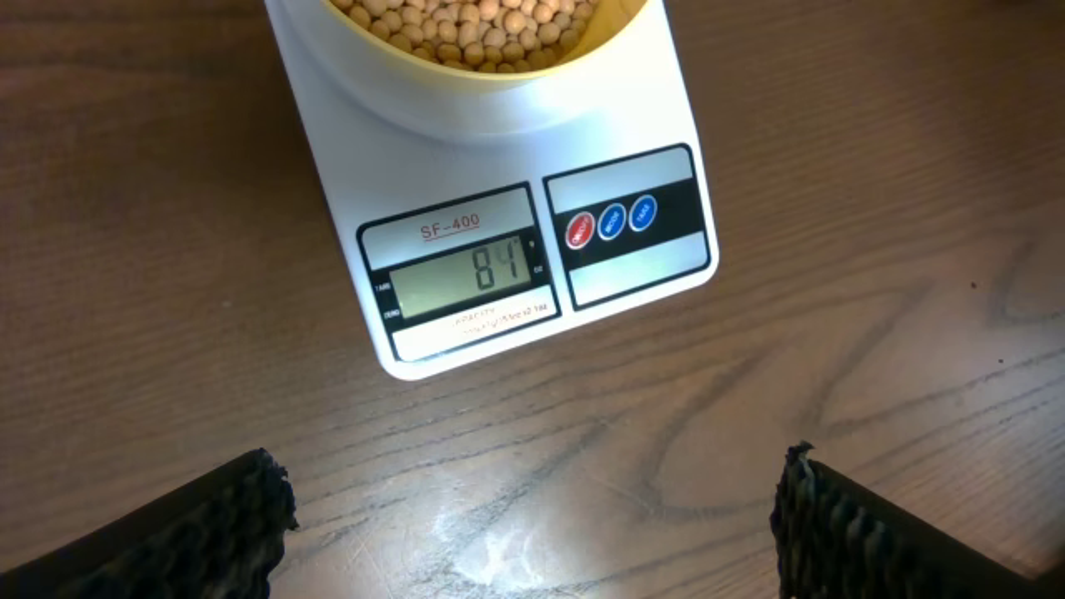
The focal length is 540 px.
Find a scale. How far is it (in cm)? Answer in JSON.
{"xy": [523, 232], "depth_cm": 21.2}
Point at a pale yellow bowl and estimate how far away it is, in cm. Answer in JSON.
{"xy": [471, 85], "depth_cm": 15.8}
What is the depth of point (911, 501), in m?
0.291
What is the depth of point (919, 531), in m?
0.069
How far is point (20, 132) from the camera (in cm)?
18.5
